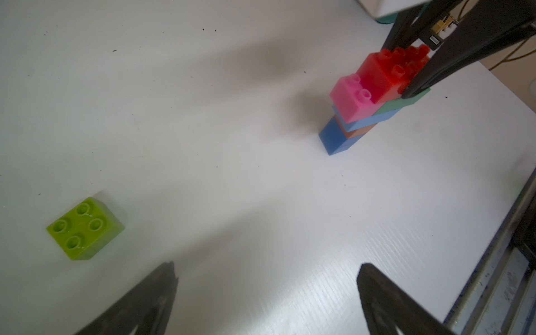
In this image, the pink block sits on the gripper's right.
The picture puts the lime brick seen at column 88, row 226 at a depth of 0.142 m.
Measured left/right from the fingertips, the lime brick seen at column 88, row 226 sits 0.136 m to the left.
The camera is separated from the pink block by 0.162 m.
